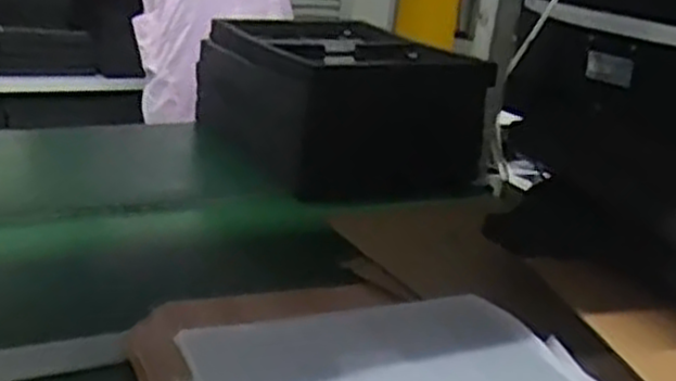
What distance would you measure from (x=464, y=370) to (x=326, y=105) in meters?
0.59

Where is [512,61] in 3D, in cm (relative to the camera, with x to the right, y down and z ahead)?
(26.8, -19.8, 132.1)

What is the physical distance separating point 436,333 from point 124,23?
1.90m

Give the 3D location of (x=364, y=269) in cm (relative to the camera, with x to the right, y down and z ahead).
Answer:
(2.7, 8.1, 87.6)

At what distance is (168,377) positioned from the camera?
62.1cm

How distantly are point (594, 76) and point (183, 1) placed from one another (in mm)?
1184

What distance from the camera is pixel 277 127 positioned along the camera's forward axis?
1185mm

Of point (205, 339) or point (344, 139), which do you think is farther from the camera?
point (344, 139)

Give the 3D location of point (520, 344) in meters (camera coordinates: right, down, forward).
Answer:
(0.141, 0.120, 0.666)

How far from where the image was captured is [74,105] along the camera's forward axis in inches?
92.33

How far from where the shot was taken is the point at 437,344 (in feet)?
2.12

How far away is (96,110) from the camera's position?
2.31m

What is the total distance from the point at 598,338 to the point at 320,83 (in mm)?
575

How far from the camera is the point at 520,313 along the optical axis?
0.75m

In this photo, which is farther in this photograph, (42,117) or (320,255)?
(42,117)

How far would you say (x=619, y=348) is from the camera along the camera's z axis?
2.106 feet

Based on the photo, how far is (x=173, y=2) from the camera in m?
2.14

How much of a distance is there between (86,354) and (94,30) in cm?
186.7

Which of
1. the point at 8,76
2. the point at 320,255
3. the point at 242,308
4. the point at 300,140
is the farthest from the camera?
the point at 8,76

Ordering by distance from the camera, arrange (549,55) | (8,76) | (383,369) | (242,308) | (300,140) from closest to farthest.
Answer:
1. (383,369)
2. (242,308)
3. (300,140)
4. (549,55)
5. (8,76)

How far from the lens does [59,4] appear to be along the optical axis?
253.9cm

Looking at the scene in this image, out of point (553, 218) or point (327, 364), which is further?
point (553, 218)

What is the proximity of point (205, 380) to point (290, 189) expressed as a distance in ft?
1.99
